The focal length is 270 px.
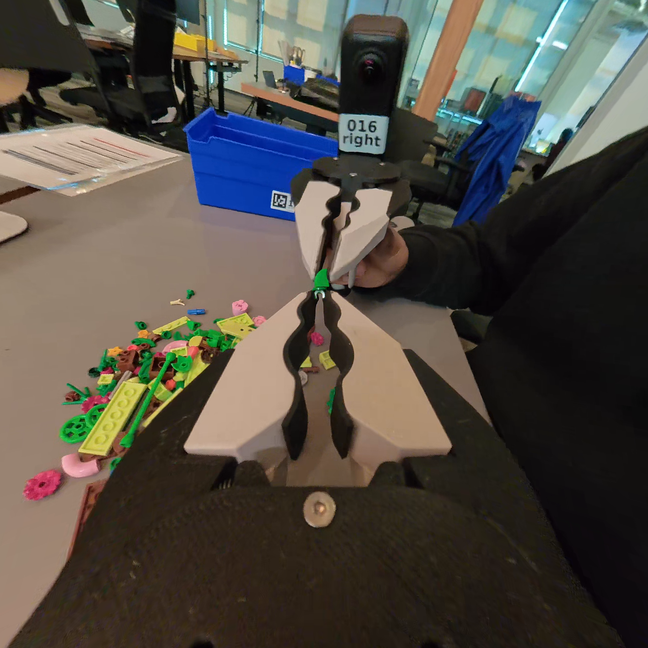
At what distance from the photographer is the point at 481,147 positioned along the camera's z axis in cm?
179.7

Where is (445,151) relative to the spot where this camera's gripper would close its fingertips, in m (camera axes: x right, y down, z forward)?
(0.921, -1.292, 1.905)

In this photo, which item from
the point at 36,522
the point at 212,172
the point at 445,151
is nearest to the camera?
the point at 36,522

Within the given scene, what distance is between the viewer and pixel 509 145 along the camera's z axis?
1.617 metres

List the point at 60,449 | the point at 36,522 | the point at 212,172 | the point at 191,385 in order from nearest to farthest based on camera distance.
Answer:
the point at 191,385 → the point at 36,522 → the point at 60,449 → the point at 212,172

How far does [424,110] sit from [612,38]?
288.3 centimetres

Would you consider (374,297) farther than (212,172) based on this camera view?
No

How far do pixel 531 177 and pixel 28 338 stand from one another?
581.3 cm

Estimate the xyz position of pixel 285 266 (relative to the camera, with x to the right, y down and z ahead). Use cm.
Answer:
(-5.4, -7.9, 37.3)

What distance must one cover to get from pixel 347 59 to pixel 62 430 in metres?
0.305

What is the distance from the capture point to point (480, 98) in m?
4.613

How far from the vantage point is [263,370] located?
3.39 inches

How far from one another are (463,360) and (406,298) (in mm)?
113

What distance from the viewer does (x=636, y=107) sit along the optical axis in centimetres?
192.3

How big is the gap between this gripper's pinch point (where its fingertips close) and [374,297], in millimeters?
230

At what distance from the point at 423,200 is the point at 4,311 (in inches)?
88.61

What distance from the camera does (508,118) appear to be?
163.8 cm

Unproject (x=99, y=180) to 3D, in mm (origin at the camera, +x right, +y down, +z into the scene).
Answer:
(-345, -220, 417)

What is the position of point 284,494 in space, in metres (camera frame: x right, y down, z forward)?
(-0.008, 0.033, 0.052)

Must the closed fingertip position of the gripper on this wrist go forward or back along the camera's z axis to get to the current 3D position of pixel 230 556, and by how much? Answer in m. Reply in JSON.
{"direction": "back", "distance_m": 0.108}

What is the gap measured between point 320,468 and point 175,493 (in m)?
0.160

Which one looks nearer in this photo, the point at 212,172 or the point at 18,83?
the point at 18,83

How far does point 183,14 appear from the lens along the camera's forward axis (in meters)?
3.727

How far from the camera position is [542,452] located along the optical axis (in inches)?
8.39

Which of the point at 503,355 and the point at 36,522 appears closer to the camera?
the point at 36,522

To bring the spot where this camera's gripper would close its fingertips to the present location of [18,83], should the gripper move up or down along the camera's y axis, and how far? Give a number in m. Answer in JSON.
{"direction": "up", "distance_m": 0.201}

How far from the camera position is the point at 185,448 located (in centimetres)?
6.4
